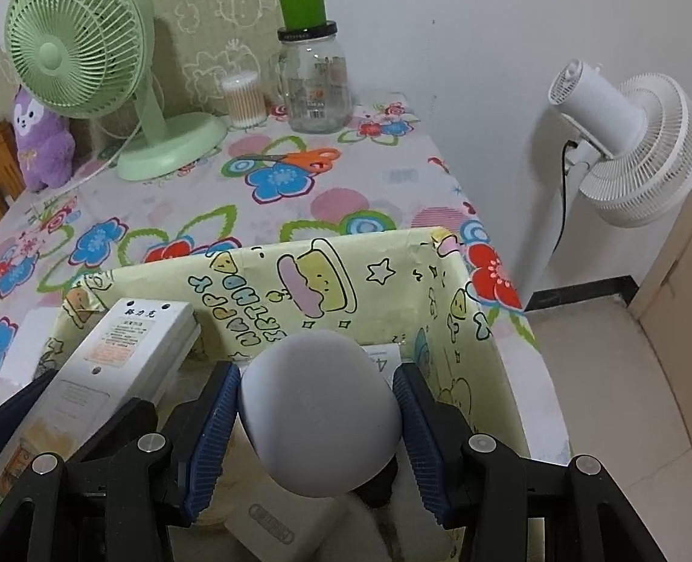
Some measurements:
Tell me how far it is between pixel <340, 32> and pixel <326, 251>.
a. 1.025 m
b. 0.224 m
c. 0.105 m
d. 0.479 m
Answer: d
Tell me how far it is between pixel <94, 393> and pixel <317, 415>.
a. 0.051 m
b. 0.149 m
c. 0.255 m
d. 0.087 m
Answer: d
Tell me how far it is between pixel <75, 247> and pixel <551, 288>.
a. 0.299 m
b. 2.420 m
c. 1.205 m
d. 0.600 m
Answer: c
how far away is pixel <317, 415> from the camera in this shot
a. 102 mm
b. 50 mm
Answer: a
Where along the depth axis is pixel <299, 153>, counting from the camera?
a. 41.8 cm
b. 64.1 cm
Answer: a
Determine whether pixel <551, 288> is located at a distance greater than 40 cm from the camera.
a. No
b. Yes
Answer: b
